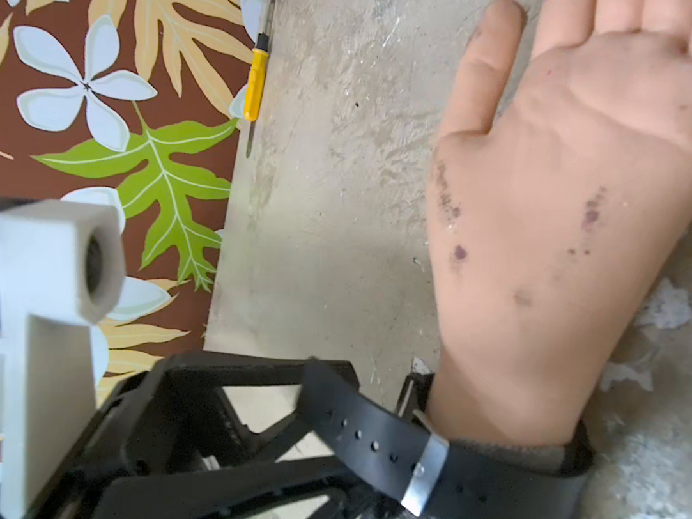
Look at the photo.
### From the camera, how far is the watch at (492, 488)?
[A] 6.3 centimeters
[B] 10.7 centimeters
[B] 10.7 centimeters

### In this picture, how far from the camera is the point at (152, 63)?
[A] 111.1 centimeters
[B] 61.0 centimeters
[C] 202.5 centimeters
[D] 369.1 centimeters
[B] 61.0 centimeters

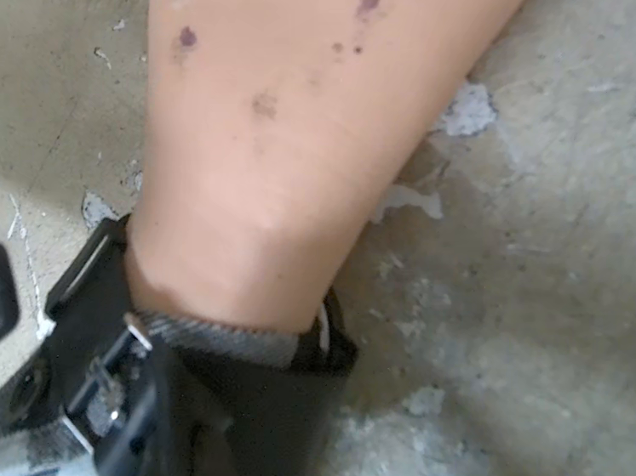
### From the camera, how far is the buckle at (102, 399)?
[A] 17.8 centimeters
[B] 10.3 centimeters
[B] 10.3 centimeters

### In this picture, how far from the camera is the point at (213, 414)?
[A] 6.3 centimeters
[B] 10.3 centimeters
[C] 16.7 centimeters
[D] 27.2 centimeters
[B] 10.3 centimeters

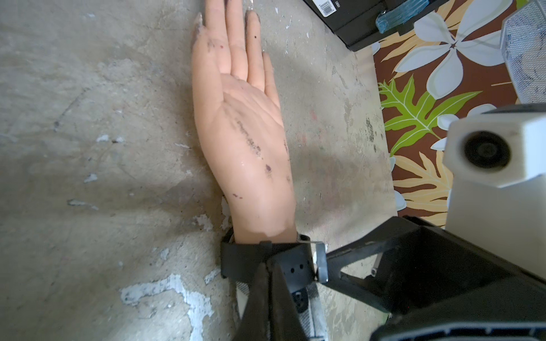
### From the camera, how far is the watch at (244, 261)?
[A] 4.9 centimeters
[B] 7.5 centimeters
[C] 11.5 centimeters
[C] 11.5 centimeters

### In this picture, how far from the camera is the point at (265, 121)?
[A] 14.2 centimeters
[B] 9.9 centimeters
[A] 14.2 centimeters

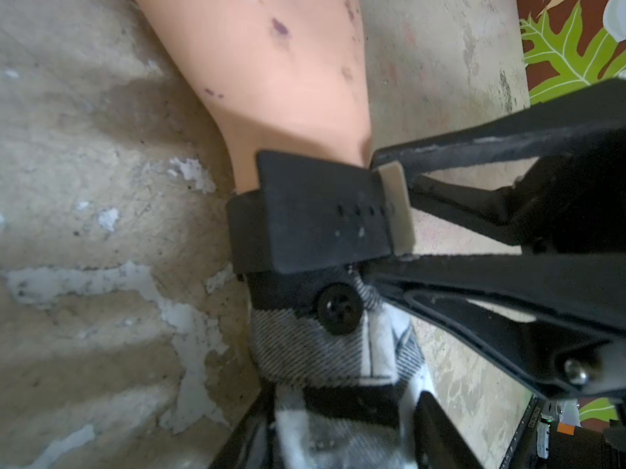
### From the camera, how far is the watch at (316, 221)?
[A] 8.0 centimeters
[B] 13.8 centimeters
[A] 8.0 centimeters

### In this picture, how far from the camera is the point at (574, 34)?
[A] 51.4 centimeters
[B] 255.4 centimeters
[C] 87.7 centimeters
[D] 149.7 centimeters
[A] 51.4 centimeters

